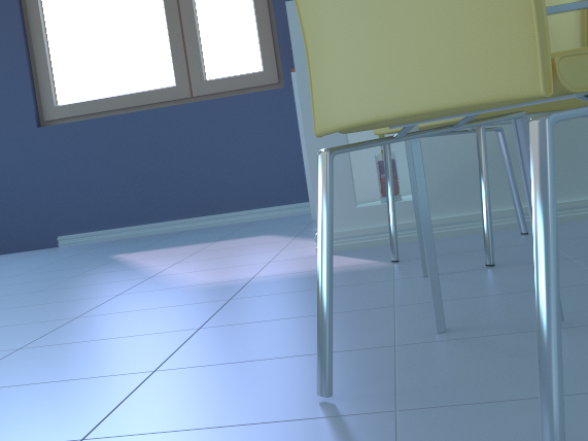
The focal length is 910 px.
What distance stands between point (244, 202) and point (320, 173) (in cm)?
401

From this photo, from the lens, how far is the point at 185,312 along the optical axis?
2057mm

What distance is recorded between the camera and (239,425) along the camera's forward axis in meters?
1.10

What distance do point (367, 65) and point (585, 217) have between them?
1943mm

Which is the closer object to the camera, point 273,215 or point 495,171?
point 495,171

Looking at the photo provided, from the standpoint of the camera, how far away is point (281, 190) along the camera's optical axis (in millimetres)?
5134

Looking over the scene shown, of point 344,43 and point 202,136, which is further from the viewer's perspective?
point 202,136

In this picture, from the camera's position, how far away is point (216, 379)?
1.35 metres

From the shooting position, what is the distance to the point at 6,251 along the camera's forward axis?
5.34 m

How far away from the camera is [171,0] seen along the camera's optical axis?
16.9 ft

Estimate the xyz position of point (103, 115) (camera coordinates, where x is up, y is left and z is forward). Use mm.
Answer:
(612, 1115, 5275)

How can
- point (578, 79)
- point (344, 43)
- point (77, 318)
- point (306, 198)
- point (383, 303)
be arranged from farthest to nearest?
1. point (306, 198)
2. point (77, 318)
3. point (383, 303)
4. point (344, 43)
5. point (578, 79)

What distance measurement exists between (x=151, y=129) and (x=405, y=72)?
4305 millimetres

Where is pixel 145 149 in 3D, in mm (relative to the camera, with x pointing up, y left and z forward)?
(405, 852, 5196)

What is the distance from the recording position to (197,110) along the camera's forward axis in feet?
16.9

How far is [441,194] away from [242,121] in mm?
2426

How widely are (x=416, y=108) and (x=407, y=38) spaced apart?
76mm

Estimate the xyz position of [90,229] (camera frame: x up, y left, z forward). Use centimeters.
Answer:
(-5, 119, 527)

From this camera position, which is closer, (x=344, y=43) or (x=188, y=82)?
(x=344, y=43)

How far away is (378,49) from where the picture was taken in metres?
1.03

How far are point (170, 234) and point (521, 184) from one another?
101 inches

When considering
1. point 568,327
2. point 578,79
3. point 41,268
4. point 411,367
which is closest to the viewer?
point 578,79

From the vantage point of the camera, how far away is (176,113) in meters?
5.16
